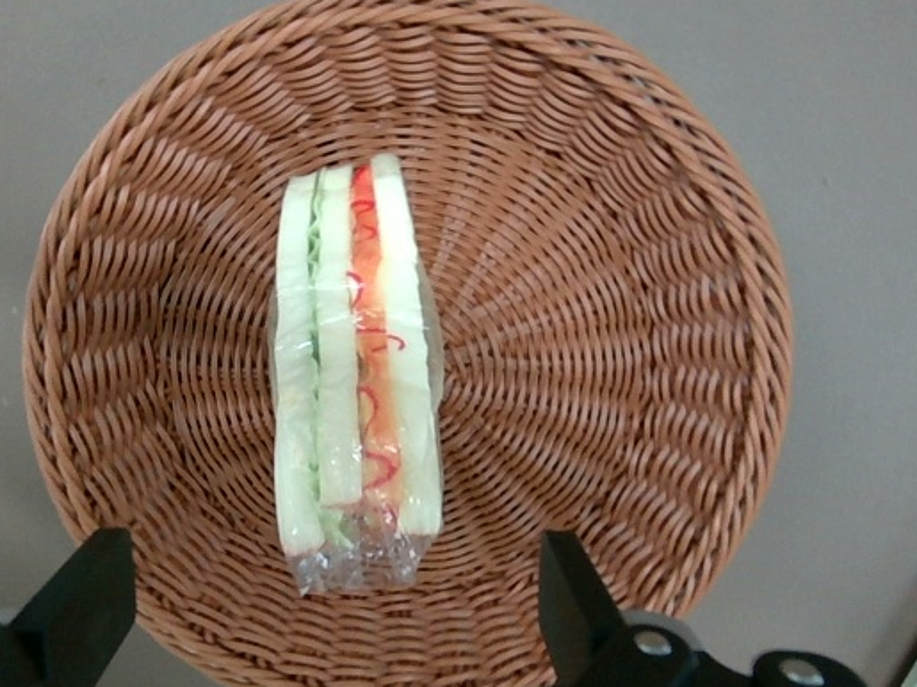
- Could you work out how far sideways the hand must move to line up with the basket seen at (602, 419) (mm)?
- 105 mm to the right
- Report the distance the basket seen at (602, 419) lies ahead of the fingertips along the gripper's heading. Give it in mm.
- 139 mm
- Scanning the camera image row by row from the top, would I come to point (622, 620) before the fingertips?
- no
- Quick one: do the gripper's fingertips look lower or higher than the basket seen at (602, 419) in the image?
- lower
